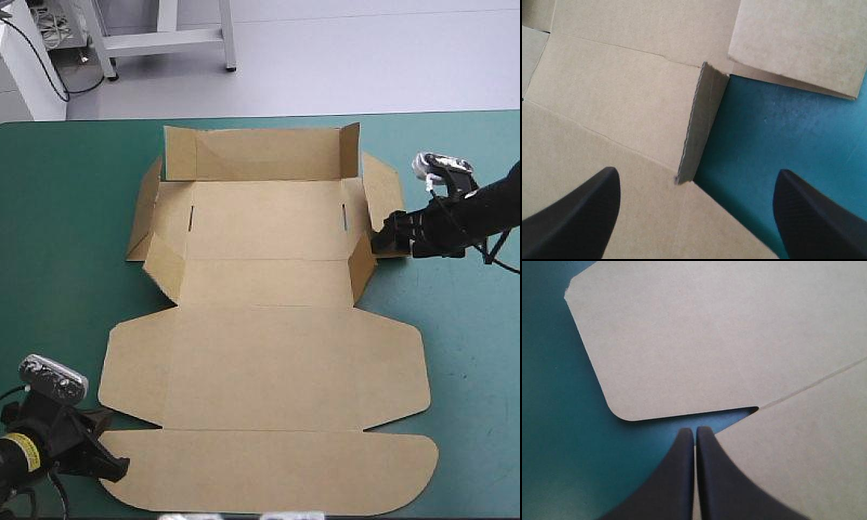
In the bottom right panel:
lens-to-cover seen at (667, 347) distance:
8.5 inches
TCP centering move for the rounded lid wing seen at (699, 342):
0.2 inches to the right / 0.8 inches up
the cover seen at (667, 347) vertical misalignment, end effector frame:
0.7 inches up
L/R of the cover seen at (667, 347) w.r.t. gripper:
left
